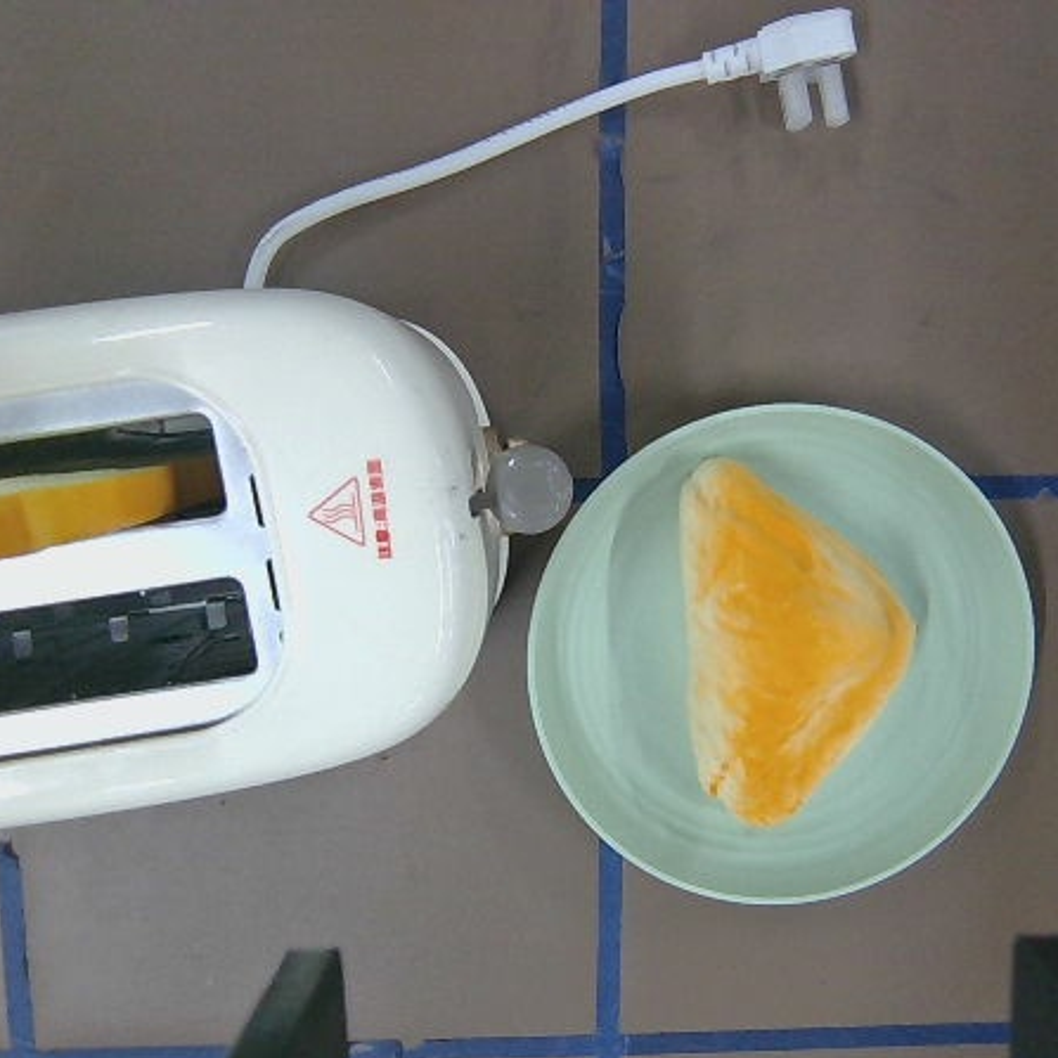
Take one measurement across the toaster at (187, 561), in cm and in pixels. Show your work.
Actual span ≈ 12.7 cm
Endpoints: (156, 295), (215, 791)
Apparent span = √((215 − 156)² + (791 − 295)²) = 499 px
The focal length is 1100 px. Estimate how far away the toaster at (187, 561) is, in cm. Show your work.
Distance from the camera = focal length × actual span ÷ apparent span = 1100 × 12.7 ÷ 499 = 28.0 cm
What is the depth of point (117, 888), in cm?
44.7
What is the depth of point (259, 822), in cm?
44.7
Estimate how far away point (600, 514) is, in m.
0.42
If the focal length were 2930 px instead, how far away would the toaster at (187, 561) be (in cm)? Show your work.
Distance from the camera = focal length × actual span ÷ apparent span = 2930 × 12.7 ÷ 499 = 74.6 cm
